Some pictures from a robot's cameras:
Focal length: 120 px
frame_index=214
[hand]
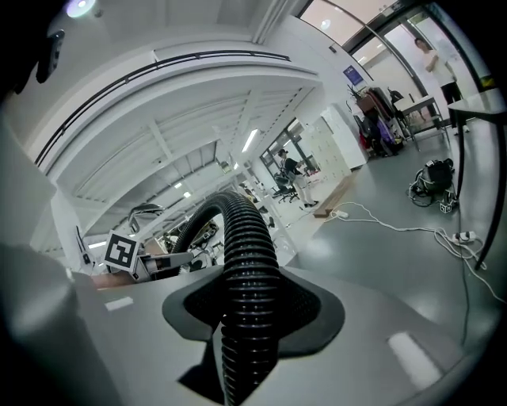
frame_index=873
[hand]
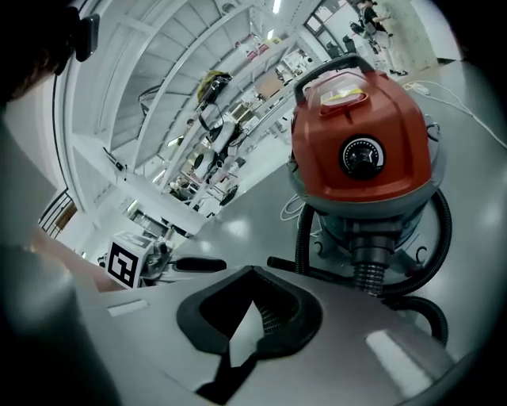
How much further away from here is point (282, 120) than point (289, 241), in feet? 7 feet
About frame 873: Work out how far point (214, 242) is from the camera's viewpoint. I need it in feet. 4 feet
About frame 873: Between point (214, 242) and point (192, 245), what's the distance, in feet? 2 feet
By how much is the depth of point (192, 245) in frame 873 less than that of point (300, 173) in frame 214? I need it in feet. 4 feet
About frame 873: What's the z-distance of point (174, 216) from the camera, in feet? 5 feet
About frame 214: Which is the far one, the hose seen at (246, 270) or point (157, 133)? point (157, 133)
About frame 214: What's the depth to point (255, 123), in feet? 11 feet
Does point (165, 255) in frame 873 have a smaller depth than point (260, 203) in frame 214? yes
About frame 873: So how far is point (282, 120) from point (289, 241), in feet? 11 feet
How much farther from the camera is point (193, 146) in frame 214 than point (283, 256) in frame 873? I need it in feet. 2 feet
